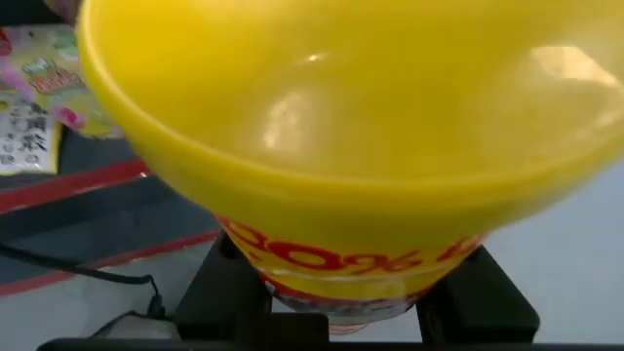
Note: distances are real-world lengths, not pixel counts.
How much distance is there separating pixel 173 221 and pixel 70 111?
0.479 meters

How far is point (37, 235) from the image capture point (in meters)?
0.954

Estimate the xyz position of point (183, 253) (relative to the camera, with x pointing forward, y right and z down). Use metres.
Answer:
(0.991, -0.381, 0.242)

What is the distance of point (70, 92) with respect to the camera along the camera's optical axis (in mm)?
531

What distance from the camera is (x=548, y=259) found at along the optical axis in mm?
989

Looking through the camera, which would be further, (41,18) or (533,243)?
(533,243)

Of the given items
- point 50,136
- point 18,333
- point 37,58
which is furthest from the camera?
point 18,333

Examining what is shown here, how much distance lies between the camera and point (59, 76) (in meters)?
0.506

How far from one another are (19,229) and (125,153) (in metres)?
0.638

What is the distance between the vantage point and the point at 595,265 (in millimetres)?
984

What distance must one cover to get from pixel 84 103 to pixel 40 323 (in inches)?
29.79

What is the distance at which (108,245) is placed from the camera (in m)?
0.948

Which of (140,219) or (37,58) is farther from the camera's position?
(140,219)

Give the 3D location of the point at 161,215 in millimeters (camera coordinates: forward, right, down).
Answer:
(974, -441, 124)

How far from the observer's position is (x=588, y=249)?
1.002 meters

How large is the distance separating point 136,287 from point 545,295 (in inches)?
47.08

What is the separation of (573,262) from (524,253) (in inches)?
5.79

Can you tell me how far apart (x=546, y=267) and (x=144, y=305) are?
1.192m

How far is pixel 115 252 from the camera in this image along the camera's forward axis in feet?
3.091

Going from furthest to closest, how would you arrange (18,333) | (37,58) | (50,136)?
(18,333)
(50,136)
(37,58)

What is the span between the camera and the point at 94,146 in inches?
24.23

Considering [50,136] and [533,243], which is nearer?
[50,136]

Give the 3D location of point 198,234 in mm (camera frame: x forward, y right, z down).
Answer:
(956, -325, 176)
